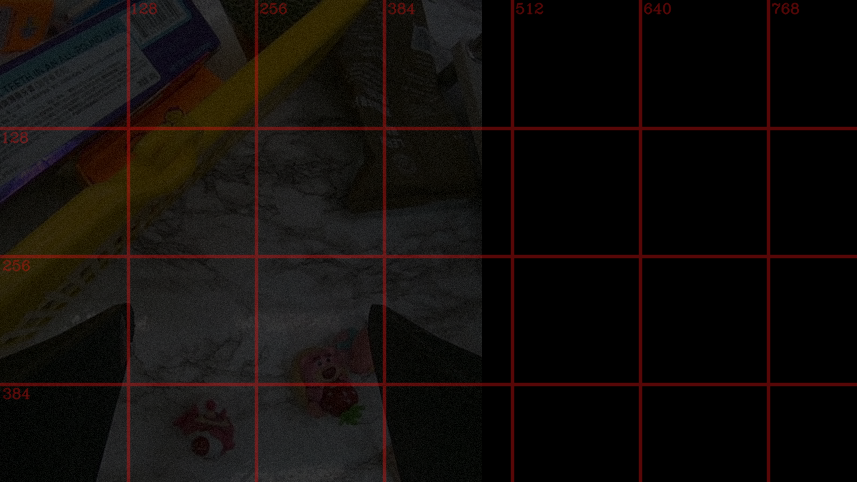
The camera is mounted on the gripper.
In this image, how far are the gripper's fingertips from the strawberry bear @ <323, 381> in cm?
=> 23.6 cm
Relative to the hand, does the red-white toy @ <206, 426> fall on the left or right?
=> left
